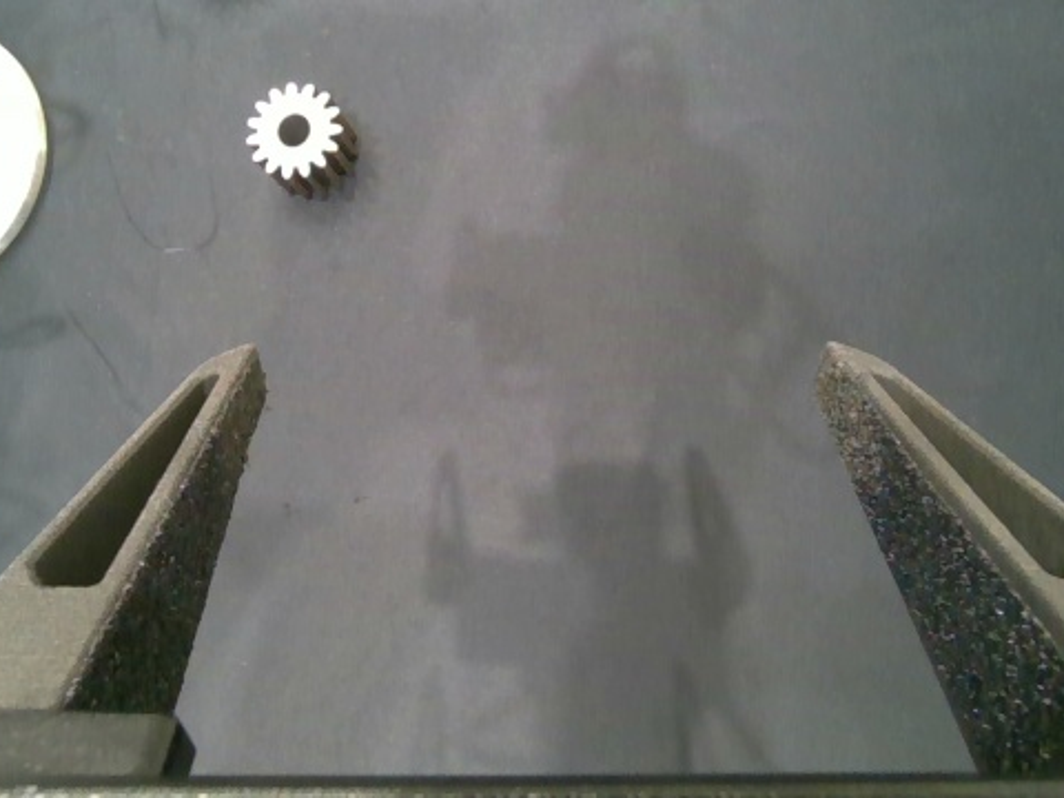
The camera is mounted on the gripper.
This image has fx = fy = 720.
| the gear at (x=302, y=140) - width | 4.4 cm |
| the gear at (x=302, y=140) depth (from camera) | 31.5 cm |
